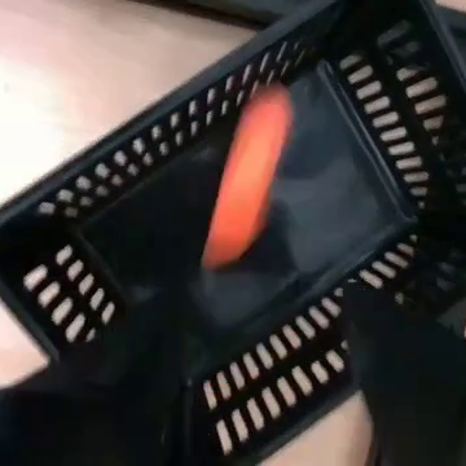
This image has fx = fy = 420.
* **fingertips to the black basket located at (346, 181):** 8.9 centimeters
